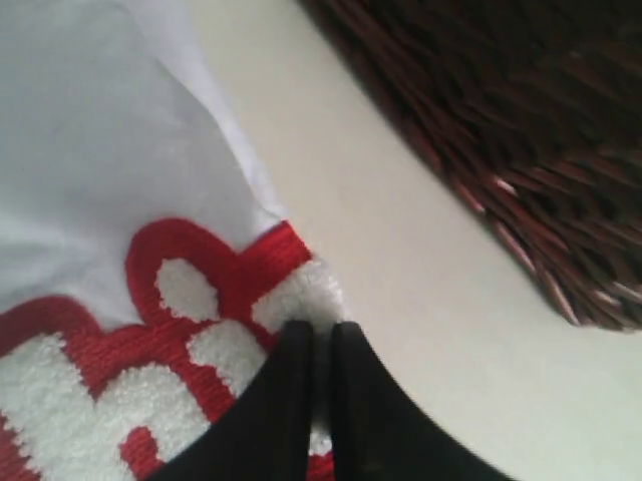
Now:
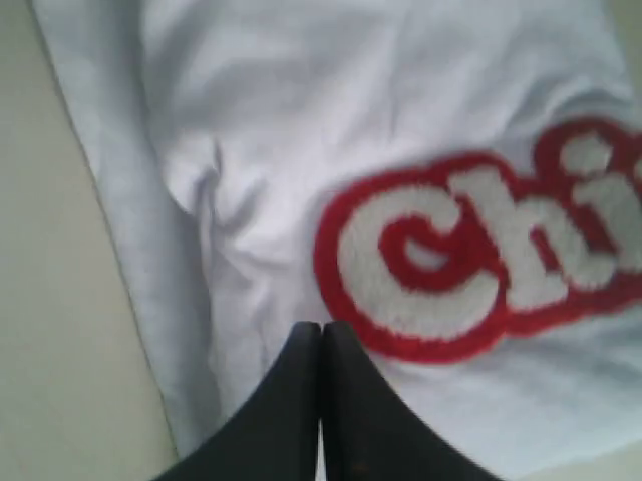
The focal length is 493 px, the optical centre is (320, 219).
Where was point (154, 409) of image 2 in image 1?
out of view
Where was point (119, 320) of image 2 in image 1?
out of view
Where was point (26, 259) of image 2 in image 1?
out of view
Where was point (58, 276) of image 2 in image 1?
out of view
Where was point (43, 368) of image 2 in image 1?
out of view
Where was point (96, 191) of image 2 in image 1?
out of view
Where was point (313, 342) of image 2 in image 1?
on the gripper
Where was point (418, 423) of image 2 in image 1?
on the gripper
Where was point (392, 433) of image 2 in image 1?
on the gripper
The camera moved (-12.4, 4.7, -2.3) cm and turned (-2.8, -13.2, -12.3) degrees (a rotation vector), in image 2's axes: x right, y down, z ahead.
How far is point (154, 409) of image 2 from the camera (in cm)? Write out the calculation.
Same point in image 1: out of view, so can't triangulate
Depth ≈ 20.6 cm
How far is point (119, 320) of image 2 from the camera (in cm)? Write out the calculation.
Same point in image 1: out of view, so can't triangulate
Depth ≈ 20.4 cm
